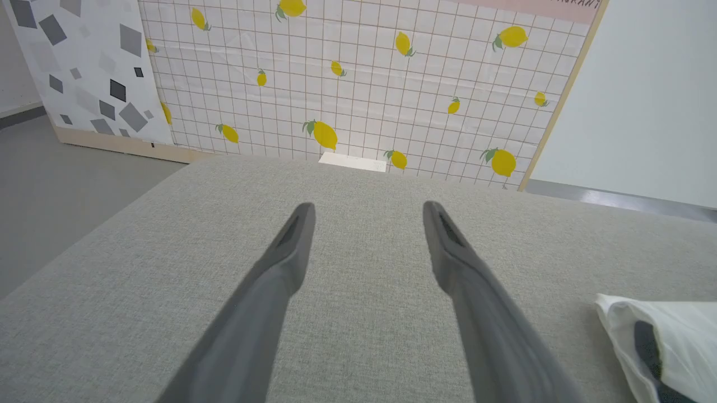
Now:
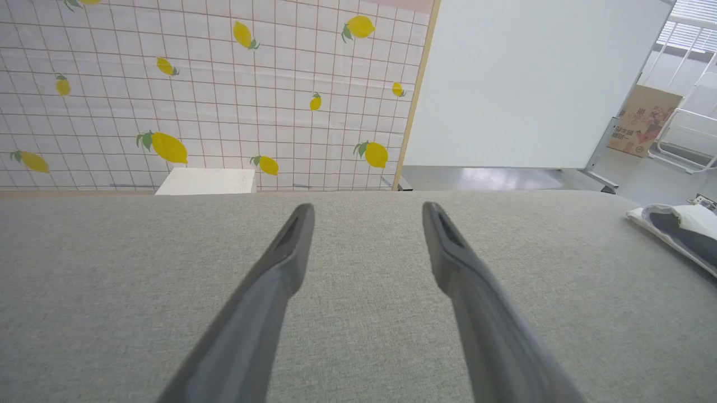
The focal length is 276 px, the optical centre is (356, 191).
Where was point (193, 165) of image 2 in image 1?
[339, 151]
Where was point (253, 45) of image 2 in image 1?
[409, 52]
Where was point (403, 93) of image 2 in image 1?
[546, 103]
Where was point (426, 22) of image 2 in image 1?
[584, 32]
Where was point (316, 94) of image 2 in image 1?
[456, 98]
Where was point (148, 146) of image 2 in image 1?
[310, 132]
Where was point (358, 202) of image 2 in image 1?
[512, 195]
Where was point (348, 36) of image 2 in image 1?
[499, 45]
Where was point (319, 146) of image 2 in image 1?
[447, 147]
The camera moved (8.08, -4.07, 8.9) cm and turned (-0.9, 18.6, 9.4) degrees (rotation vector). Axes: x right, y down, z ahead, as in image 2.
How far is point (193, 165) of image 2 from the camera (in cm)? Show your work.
Same point in image 1: (339, 151)
Lens distortion: small
With the camera's turn undone = (339, 151) rotated by (0.9, -18.6, -9.4) degrees = (237, 154)
Disparity in x = 237 − 193 = 44 px
Pixels from centre = 237 − 356 = -119 px
Depth = (focal length × move right − pixels from centre × move ahead) / disparity = (276 × 8.08 − (-119) × 8.9) / 44 = (2230.08 − (-1059.1)) / 44 = 3289.18 / 44 = 74.8 cm
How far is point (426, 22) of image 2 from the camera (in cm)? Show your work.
Same point in image 1: (584, 32)
Lens distortion: too large to triangulate
Depth ≈ 69.7 cm
